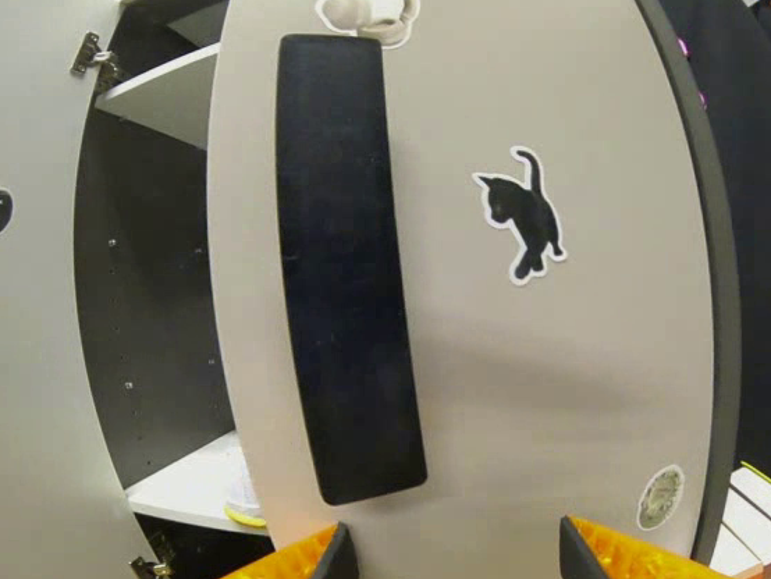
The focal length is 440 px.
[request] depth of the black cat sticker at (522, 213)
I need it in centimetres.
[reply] 15.8
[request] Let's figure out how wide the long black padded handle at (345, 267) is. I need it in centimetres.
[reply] 3.5
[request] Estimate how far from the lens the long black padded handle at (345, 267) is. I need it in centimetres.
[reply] 12.6
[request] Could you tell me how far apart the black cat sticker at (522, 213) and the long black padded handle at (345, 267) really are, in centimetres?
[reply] 7.1
